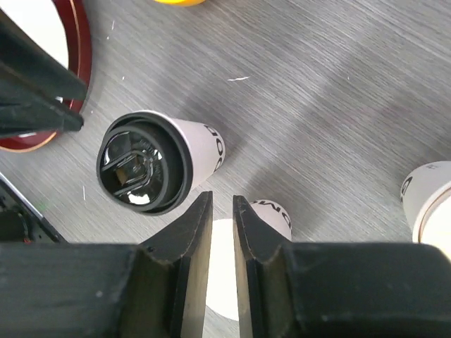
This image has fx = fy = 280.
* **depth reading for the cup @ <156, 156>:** 21 cm.
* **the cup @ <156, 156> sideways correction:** 5 cm left.
